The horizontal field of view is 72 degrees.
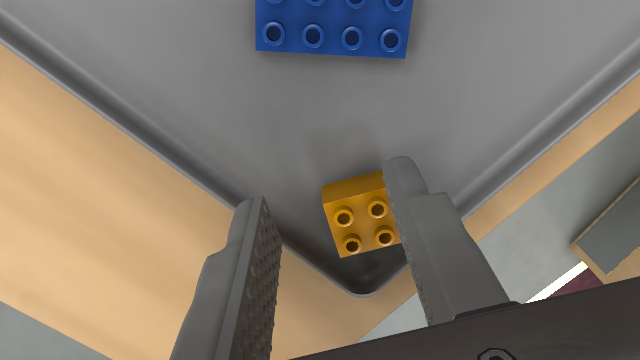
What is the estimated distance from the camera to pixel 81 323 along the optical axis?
0.261 m

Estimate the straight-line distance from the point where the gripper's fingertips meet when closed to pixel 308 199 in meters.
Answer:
0.073

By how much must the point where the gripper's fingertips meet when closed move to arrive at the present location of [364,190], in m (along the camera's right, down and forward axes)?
(0.017, -0.003, 0.052)

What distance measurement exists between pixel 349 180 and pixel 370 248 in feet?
0.114

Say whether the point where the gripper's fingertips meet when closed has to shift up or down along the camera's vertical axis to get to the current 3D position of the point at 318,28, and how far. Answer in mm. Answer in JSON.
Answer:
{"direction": "up", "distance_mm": 69}

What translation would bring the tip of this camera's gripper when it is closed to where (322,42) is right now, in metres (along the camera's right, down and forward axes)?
(-0.002, -0.064, 0.028)

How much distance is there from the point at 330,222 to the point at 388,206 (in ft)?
0.092

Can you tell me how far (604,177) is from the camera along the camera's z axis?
122.2cm

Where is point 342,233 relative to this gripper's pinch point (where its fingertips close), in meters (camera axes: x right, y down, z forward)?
(0.008, 0.018, 0.059)

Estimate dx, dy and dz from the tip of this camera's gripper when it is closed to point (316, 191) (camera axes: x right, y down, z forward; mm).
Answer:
(-5, -2, 70)

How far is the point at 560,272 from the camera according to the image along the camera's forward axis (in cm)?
136.2

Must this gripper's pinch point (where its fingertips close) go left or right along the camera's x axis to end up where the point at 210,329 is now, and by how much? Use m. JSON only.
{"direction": "left", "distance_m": 0.027}

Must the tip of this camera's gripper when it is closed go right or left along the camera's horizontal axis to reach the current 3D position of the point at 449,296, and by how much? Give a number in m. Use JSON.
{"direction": "right", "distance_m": 0.021}

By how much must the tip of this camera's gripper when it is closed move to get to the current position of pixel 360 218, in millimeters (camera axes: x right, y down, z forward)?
(16, 10, 55)

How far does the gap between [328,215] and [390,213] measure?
29mm

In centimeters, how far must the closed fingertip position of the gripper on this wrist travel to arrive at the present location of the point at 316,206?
7.4

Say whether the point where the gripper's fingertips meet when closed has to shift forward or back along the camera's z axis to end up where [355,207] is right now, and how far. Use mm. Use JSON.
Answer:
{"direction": "forward", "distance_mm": 53}

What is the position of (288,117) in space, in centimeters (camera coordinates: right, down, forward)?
(-1.5, -2.9, 20.5)

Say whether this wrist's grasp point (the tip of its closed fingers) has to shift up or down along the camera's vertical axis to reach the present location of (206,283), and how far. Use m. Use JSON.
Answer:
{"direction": "down", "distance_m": 0.018}

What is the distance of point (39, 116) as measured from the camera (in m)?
0.206
